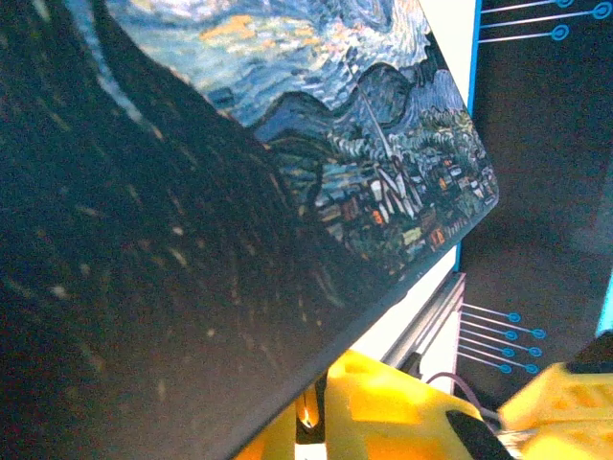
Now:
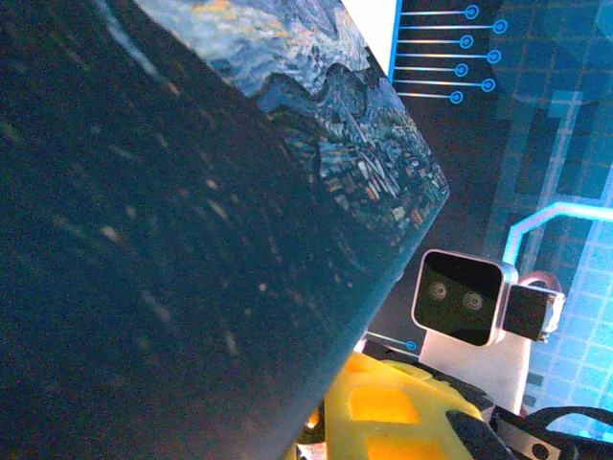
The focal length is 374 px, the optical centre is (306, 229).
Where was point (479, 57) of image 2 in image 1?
out of view
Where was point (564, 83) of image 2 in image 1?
out of view
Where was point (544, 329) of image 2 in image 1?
out of view
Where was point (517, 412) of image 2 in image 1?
out of view
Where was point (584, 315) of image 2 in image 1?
out of view
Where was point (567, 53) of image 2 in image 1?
out of view
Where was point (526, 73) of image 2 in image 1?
out of view
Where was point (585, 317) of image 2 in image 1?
out of view
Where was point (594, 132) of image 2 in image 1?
out of view
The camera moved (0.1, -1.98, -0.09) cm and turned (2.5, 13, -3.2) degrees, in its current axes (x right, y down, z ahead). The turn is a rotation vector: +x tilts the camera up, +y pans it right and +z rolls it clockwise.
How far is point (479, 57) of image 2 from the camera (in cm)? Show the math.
Match in image 1: out of view, so can't triangulate
Estimated depth: about 51.4 cm
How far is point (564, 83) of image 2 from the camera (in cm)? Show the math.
Match in image 1: out of view, so can't triangulate
Estimated depth: about 48.0 cm
